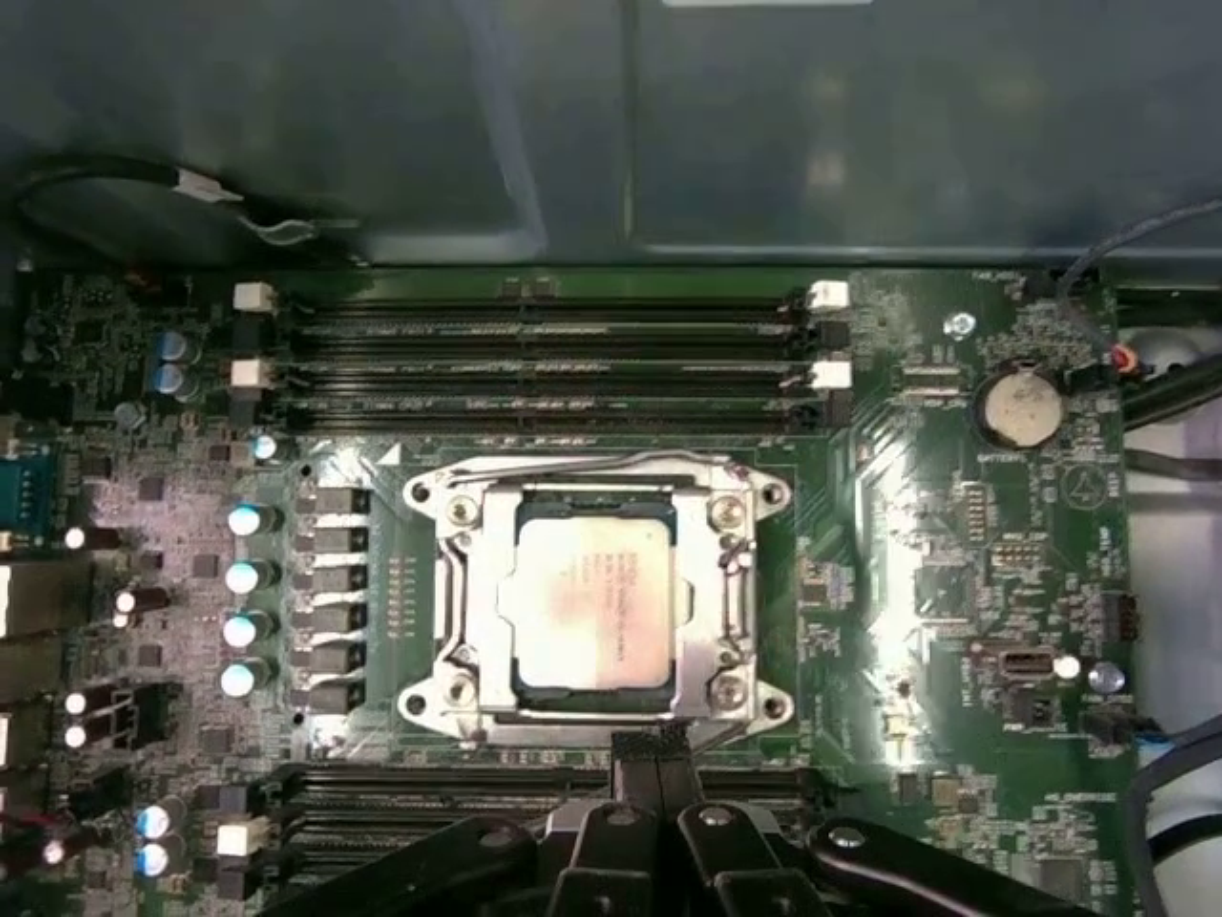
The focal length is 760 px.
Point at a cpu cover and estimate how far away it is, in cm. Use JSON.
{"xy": [728, 608], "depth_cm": 19.5}
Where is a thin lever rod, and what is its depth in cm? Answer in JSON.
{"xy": [592, 467], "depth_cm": 20.1}
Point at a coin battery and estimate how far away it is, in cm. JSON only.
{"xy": [1014, 404], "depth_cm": 19.8}
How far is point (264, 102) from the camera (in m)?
0.138
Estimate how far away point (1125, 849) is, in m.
0.189
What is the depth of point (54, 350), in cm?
20.9
